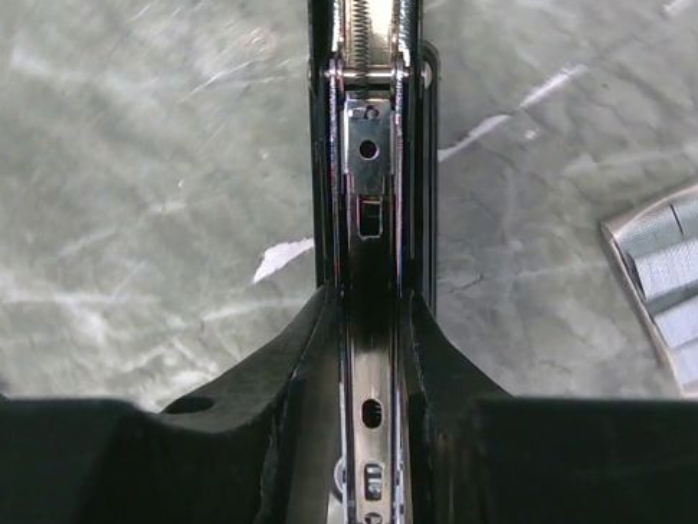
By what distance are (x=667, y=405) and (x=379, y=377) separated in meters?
0.112

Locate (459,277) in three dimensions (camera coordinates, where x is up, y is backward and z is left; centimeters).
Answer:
(-0.4, -16.4, -3.2)

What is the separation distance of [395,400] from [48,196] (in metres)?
0.116

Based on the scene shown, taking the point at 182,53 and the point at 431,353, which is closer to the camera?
the point at 431,353

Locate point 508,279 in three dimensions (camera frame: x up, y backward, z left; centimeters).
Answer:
(-0.5, -16.2, -4.6)

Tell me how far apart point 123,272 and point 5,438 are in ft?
0.498

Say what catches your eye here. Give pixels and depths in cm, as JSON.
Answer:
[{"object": "staples", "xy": [697, 279], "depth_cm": 14.4}]

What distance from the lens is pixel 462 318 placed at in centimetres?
16.9

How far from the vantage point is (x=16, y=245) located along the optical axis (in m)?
0.179

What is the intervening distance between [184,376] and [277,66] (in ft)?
0.345

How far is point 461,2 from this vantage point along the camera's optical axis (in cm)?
13.3

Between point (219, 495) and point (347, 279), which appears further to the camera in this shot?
point (347, 279)

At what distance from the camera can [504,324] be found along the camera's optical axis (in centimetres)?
16.8

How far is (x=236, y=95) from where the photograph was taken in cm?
15.0

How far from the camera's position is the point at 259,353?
0.101 meters

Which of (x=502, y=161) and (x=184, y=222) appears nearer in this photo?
(x=502, y=161)

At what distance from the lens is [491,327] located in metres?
0.169

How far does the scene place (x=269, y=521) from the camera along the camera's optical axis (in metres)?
0.064
